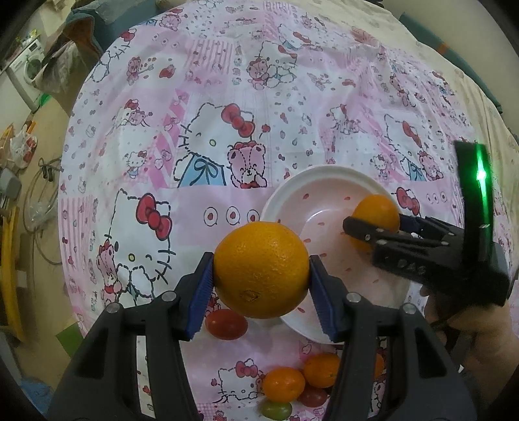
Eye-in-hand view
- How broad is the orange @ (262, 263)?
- 5.3 centimeters.
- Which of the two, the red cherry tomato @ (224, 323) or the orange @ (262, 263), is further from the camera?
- The red cherry tomato.
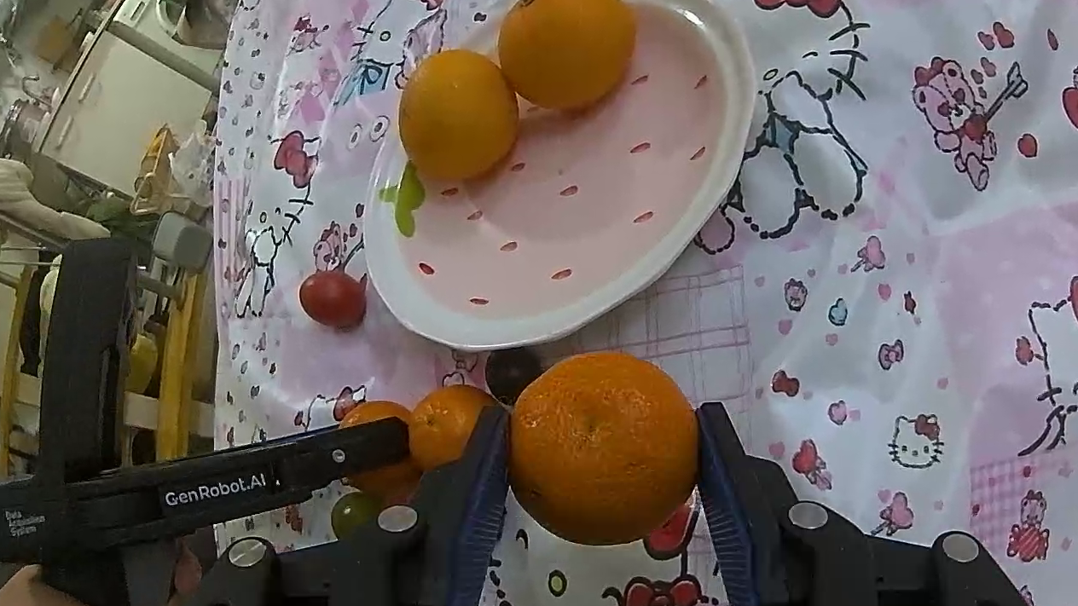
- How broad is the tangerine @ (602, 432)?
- 3.8 centimeters.
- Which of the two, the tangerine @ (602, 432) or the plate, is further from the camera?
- The plate.
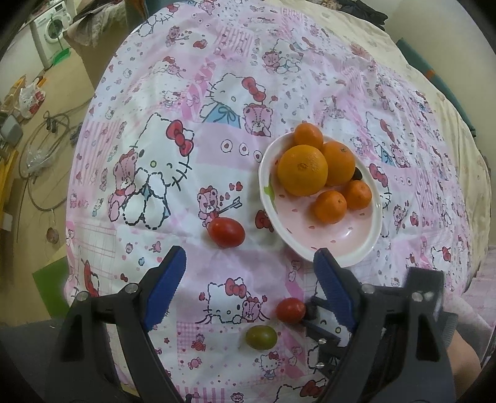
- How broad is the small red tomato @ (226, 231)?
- 3.8 centimeters.
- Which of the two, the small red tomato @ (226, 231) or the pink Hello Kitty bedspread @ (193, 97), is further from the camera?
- The pink Hello Kitty bedspread.
